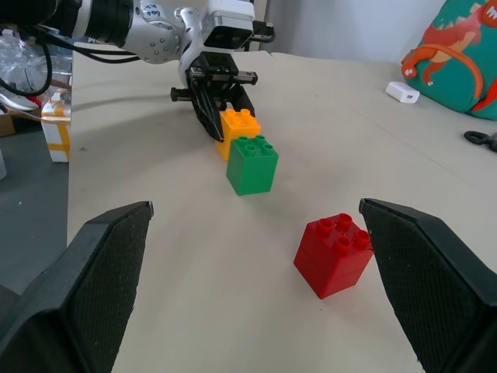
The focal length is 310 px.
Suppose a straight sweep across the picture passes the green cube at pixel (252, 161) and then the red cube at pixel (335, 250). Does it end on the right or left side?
right
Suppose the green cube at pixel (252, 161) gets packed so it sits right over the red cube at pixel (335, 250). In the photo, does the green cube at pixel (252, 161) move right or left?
right
